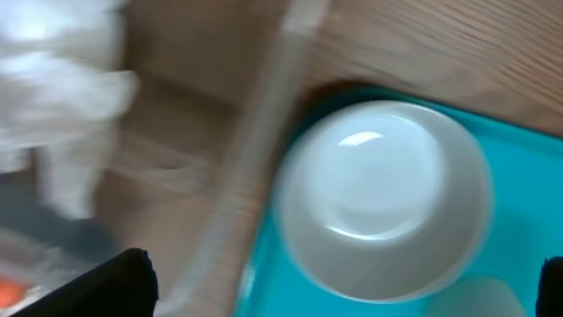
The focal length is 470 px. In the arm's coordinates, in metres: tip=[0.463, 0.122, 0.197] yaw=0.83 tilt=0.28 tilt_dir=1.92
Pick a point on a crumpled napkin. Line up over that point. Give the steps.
Crumpled napkin: at (25, 78)
Where the gripper would land: (305, 95)
Offset right in the image ≈ -0.151 m
Offset up in the image ≈ 0.017 m
Image right, in the arm's axes = (cos(yaw), sin(yaw)) = (cos(0.83), sin(0.83)) = (0.675, 0.738)
Image up, in the arm's axes = (-sin(yaw), cos(yaw)) = (-0.738, 0.675)
Move = offset right * image right + offset up * image up = -0.151 * (0.675, 0.738) + 0.017 * (-0.738, 0.675) = (-0.114, -0.100) m
Target = tip + move = (0.463, 0.122) + (-0.114, -0.100) = (0.349, 0.022) m
Distance to move = sqrt((-0.114)^2 + (-0.100)^2) = 0.152 m
Lined up before the move (within 0.02 m)? 0.152 >= 0.02, so no
